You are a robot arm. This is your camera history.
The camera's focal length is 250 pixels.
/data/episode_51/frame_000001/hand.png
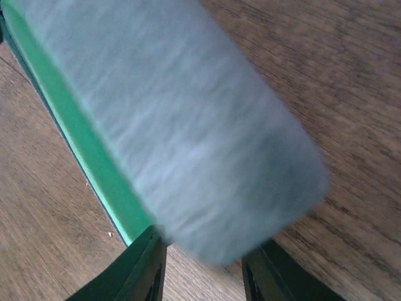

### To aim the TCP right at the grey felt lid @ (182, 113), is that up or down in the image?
Up

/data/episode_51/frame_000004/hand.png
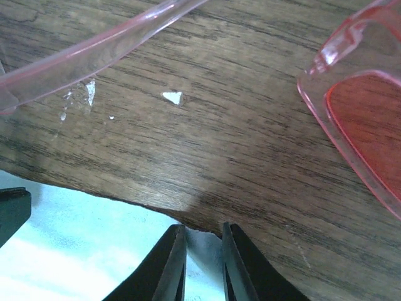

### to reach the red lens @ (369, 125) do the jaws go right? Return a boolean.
True

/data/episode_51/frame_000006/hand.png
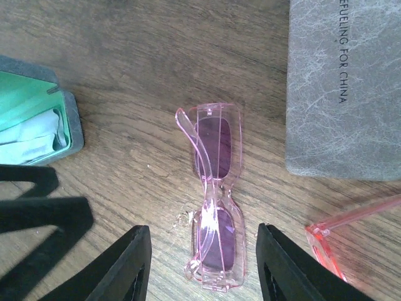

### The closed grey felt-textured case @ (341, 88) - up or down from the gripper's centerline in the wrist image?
Up

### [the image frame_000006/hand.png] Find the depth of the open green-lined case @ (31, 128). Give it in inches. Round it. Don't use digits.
Eleven inches

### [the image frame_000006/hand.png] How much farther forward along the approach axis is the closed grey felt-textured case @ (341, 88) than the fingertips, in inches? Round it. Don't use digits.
Three inches

